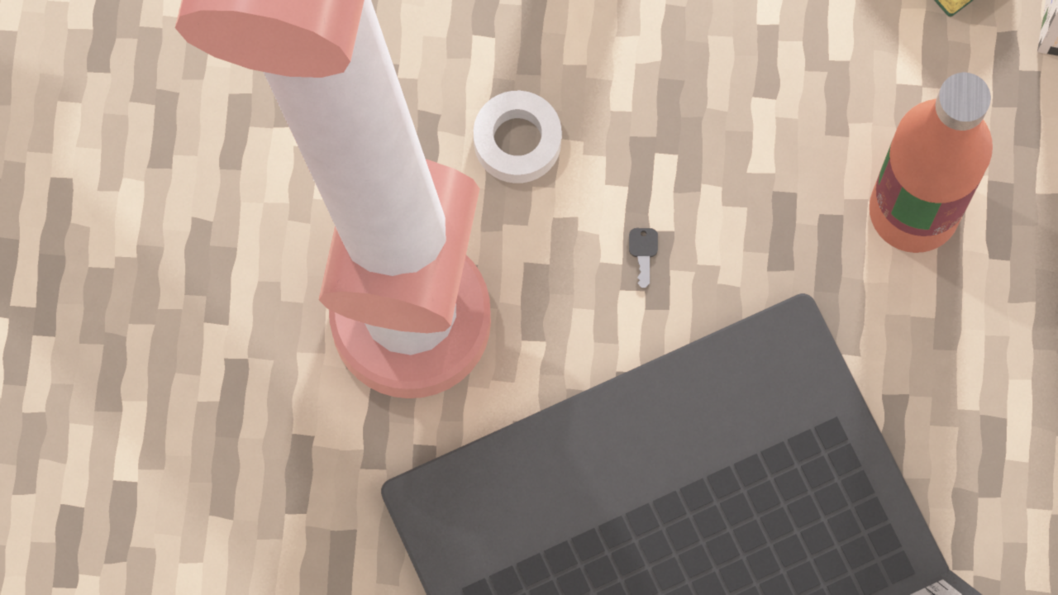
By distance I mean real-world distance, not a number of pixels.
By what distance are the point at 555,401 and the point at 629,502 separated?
8.3cm

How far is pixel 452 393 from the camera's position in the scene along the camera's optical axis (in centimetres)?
193.1

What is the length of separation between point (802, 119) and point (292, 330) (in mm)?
362

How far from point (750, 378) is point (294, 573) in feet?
1.036

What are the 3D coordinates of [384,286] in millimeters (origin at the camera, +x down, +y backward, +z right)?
(-6, -1715, -82)

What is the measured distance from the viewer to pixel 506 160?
1.951 m

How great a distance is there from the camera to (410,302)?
1.716 m

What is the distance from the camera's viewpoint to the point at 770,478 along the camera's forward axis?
1905mm

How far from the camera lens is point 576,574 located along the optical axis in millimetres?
1889

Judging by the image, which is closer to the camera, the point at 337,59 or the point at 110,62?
the point at 337,59

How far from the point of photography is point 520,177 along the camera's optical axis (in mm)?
1954

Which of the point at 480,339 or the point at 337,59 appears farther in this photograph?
the point at 480,339

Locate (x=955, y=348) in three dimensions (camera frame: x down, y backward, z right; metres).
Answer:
(0.033, -1.939, 0.275)

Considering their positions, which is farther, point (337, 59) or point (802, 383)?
point (802, 383)

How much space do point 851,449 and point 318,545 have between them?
344mm

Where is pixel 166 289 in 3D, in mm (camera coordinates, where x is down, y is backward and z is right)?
(-5, -1948, -235)

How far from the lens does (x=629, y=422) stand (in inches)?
75.36

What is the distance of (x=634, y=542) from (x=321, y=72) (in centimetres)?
63.2

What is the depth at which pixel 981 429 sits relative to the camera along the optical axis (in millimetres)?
1926

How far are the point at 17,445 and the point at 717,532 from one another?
1.476 ft

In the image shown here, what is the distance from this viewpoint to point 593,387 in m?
1.921
